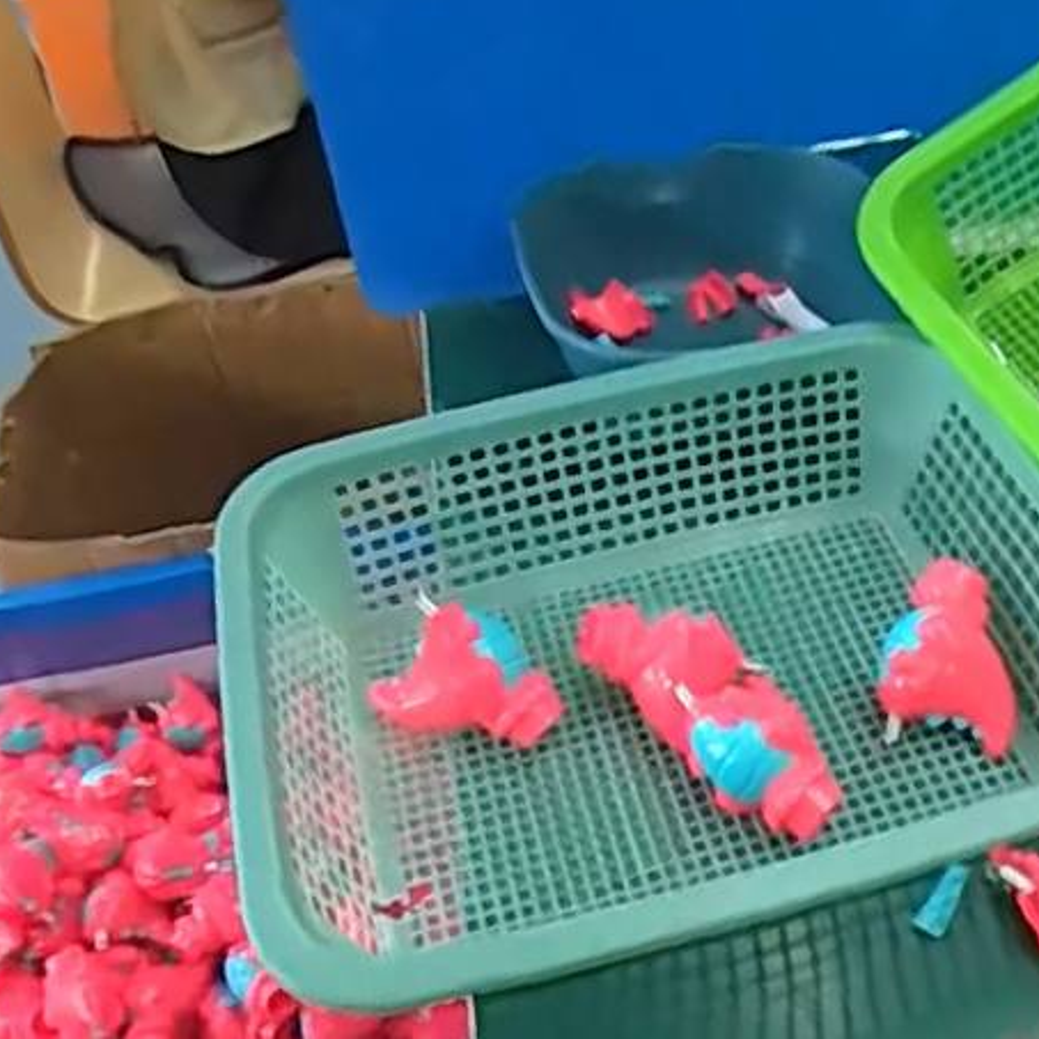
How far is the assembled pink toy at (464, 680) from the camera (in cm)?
55.7
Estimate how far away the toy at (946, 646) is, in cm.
55.3
